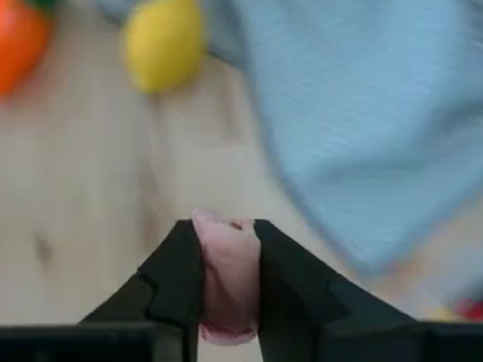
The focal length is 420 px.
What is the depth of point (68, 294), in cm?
24.4
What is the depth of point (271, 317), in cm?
8.0
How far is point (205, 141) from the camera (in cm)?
24.6
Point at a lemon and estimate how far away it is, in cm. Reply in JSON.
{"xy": [163, 37], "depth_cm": 22.1}
